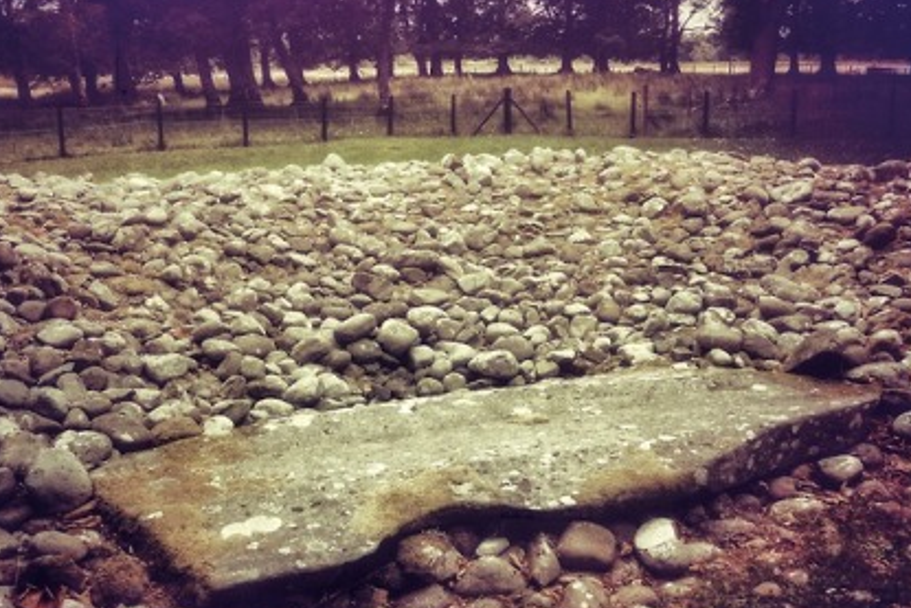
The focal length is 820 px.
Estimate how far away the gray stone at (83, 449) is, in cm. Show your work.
Edge pixels: (63, 431), (108, 459)
True size ≈ 28.0 cm
Size in the image = √((108 - 63)² + (459 - 431)²) = 53 px
Distance from the camera = focal length × true size / size in the image = 820 × 28.0 / 53 = 433.2 cm
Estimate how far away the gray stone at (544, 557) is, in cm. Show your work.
Edge pixels: (543, 533), (543, 587)
True size ≈ 23.8 cm
Size in the image = 587 - 533 = 54 px
Distance from the camera = focal length × true size / size in the image = 820 × 23.8 / 54 = 361.4 cm
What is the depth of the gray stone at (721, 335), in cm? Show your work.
Edge pixels: (694, 333), (741, 333)
True size ≈ 32.9 cm
Size in the image = 741 - 694 = 47 px
Distance from the camera = focal length × true size / size in the image = 820 × 32.9 / 47 = 574.0 cm
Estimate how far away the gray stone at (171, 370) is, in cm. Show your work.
Edge pixels: (142, 370), (195, 365)
True size ≈ 34.7 cm
Size in the image = √((195 - 142)² + (370 - 365)²) = 53 px
Distance from the camera = focal length × true size / size in the image = 820 × 34.7 / 53 = 536.9 cm
